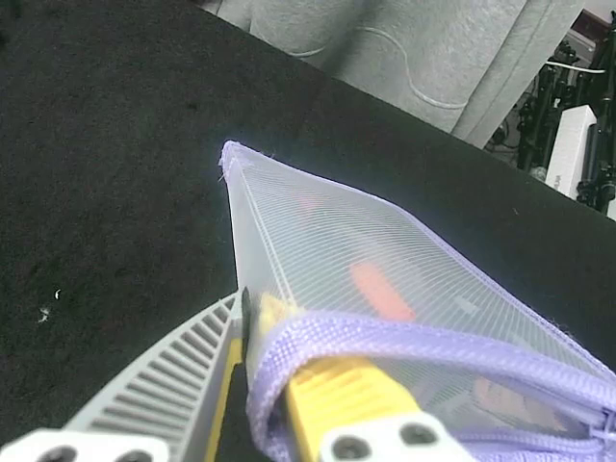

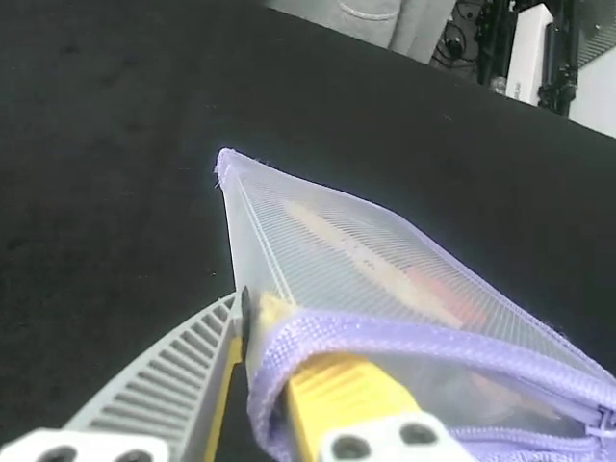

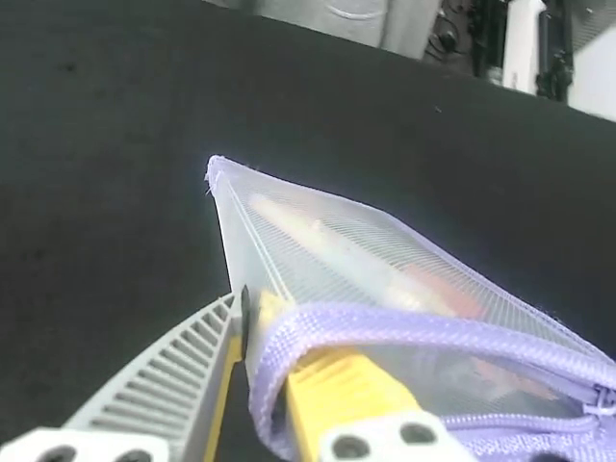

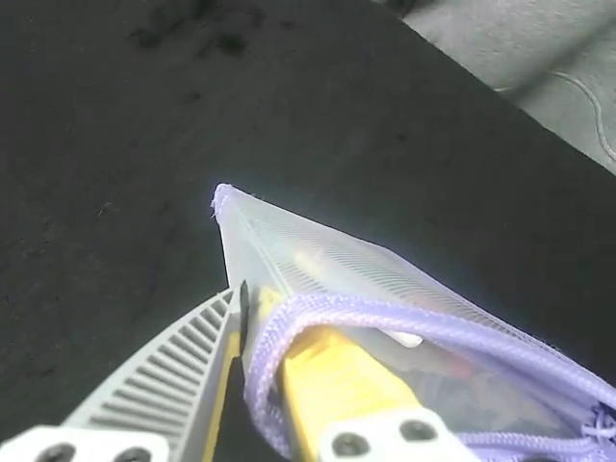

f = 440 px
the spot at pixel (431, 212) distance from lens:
0.317m
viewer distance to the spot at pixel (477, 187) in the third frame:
0.353m
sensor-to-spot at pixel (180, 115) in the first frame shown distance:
0.337m
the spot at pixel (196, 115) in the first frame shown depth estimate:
0.339m
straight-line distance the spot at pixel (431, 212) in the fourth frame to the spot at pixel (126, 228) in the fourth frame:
0.213m
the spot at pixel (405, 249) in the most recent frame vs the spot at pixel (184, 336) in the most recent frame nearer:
the spot at pixel (184, 336) in the most recent frame
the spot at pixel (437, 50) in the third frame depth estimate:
1.157m
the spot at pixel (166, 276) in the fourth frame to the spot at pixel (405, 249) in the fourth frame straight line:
0.165m
